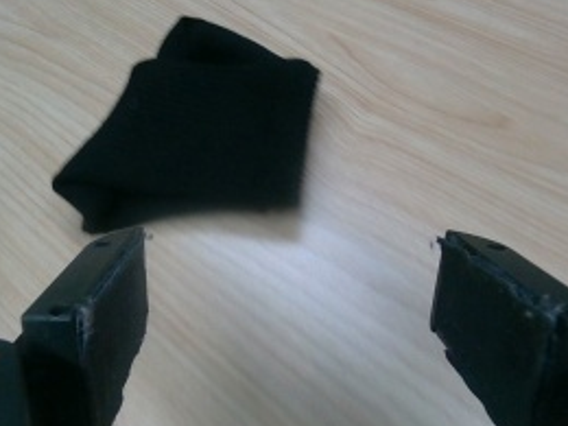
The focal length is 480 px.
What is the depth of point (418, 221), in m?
0.191
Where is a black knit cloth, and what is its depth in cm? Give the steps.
Position in the image: (195, 149)
Opposite edges: (107, 119), (305, 150)
Apparent span = sqrt((305 - 107)**2 + (150 - 119)**2) = 200 px
Real span ~ 8.8 cm
Distance = focal length * real span / apparent span = 480 * 8.8 / 200 = 21.1 cm
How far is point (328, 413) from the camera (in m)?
0.158
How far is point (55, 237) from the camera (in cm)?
20.3
